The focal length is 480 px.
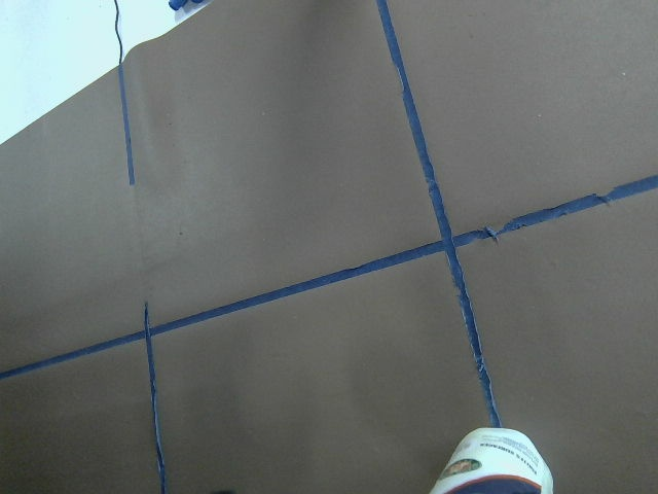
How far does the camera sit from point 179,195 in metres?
0.62

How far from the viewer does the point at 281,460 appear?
0.50 metres

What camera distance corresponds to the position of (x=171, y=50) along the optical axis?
0.66 metres

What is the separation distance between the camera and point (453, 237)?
1.441 ft

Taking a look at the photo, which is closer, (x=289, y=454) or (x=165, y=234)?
(x=289, y=454)

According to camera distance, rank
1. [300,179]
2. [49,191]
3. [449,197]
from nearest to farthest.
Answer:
1. [449,197]
2. [300,179]
3. [49,191]

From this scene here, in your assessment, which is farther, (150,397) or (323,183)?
(150,397)

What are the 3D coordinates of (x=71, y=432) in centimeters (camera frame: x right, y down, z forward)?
(-36.2, 26.2, 66.3)

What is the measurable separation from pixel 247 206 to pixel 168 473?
0.34 meters

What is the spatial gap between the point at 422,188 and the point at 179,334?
346 mm

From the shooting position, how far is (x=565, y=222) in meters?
0.40

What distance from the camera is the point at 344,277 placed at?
488 mm

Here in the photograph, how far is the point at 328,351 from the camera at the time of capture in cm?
48.7

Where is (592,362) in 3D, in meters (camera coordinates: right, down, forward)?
(0.207, 0.093, 0.374)

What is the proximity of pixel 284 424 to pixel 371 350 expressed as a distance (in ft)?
0.42

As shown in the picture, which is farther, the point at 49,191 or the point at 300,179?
the point at 49,191

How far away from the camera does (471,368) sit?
0.42 metres

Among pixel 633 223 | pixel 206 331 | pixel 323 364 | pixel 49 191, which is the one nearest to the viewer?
pixel 633 223

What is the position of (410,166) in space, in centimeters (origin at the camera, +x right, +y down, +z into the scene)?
(7.9, -7.8, 46.8)

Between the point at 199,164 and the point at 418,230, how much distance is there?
1.001ft

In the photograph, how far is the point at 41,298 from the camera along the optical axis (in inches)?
28.86

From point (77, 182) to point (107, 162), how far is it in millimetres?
70

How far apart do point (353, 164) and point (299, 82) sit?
0.12 metres
